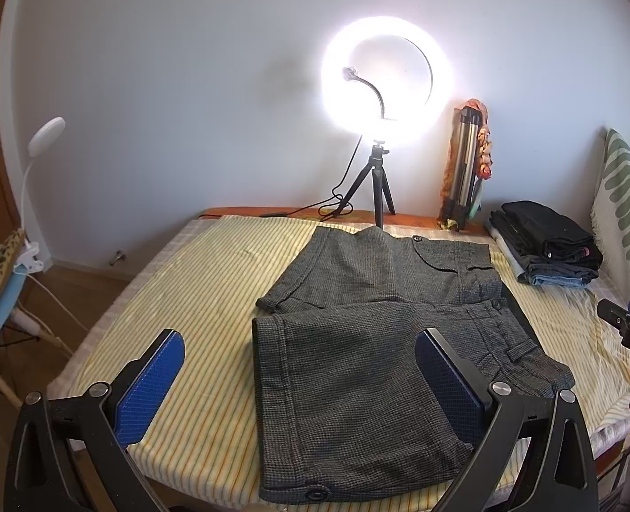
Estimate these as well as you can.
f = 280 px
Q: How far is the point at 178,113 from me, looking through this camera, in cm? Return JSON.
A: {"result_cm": 58.8}
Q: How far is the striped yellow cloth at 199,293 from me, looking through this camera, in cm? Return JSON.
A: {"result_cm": 41.0}
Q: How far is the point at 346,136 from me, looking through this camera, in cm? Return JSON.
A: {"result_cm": 59.2}
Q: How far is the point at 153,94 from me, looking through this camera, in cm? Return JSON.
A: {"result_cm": 55.8}
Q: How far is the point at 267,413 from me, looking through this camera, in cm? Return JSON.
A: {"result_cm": 23.5}
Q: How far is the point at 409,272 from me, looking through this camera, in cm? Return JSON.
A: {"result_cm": 42.9}
